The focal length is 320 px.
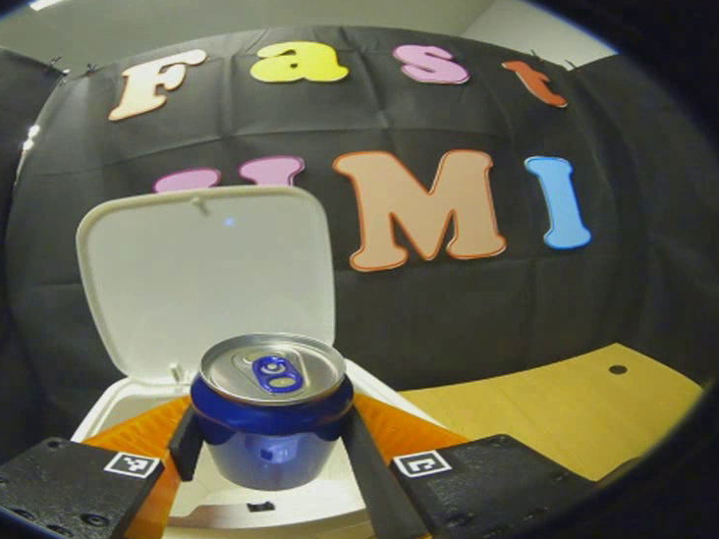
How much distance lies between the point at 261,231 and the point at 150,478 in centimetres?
19.9

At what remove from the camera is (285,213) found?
226mm

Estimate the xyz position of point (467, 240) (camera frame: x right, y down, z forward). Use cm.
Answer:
(22.3, -6.6, 60.8)

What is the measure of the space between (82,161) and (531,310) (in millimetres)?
1133

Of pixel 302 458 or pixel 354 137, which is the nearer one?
pixel 302 458

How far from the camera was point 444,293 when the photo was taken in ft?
2.001

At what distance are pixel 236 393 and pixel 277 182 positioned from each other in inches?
20.63

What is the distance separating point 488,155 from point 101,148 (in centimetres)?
89.7

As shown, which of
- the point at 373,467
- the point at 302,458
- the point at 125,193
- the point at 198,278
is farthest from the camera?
the point at 125,193

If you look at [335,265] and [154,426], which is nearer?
[154,426]

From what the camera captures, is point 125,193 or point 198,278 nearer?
point 198,278

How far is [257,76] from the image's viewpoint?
1.853 feet

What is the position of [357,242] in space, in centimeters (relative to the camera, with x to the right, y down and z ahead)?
(-0.4, -5.6, 57.9)

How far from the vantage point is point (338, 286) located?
579mm

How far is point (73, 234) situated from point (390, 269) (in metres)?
0.698

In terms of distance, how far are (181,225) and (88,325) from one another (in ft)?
1.832

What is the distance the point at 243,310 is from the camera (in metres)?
0.230

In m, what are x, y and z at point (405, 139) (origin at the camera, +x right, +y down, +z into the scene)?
(0.109, -0.300, 0.591)

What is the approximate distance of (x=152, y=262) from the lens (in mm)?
188

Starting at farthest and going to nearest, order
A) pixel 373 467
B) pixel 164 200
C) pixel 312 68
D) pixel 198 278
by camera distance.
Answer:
1. pixel 312 68
2. pixel 198 278
3. pixel 164 200
4. pixel 373 467

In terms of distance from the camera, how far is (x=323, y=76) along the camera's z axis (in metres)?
0.588

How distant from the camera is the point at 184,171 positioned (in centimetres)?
52.2

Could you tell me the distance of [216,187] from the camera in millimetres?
533
